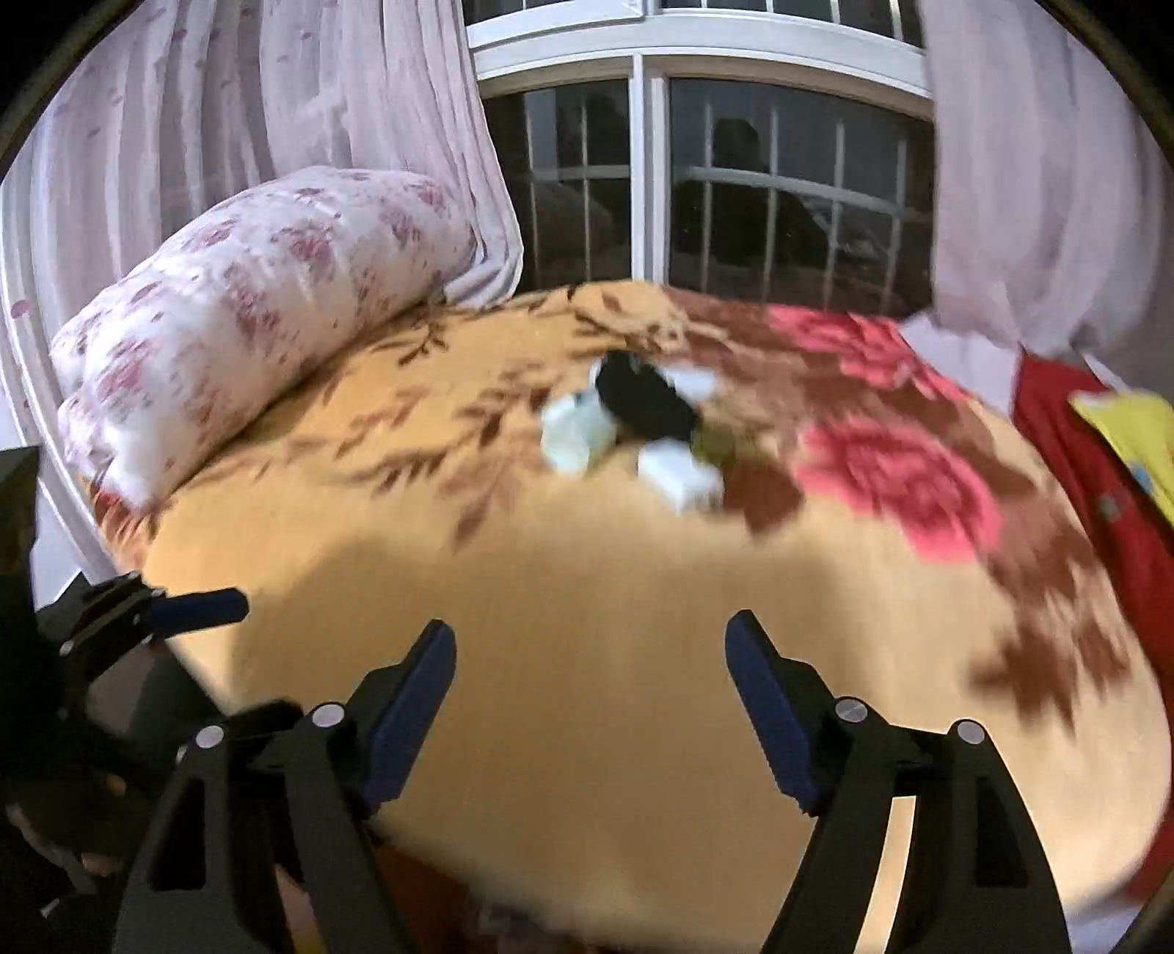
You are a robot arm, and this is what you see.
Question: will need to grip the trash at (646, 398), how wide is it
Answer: 49 mm.

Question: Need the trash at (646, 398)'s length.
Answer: 85 mm.

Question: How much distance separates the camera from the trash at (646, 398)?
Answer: 307 mm.

